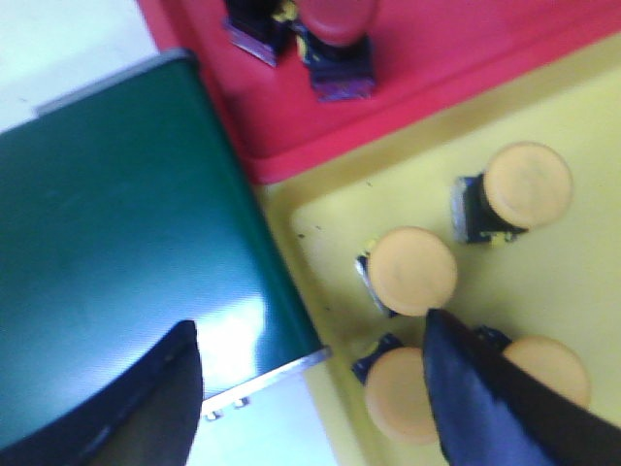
- Range to the surface at 174,294 in cm? Roughly is fine. Write numbers in words.
- twenty-one centimetres
- How far into the scene is the surface at 453,23, counting from the camera in cm? Roughly is fine. Write numbers in words.
- thirty centimetres
- How distant is the surface at 190,126 from the surface at 300,407 in cm? Roughly is fine. Write numbers in words.
- sixteen centimetres
- Compute the norm of the vector from the surface at 103,429 to the surface at 340,31. In cm, please. Roughly is fine. Write numbers in words.
- twenty centimetres
- The surface at 204,341 or the surface at 103,429, farther from camera?
- the surface at 204,341
- At what distance from the camera does the surface at 340,31 appear in cm? Roughly is fine. Write numbers in words.
- twenty-three centimetres
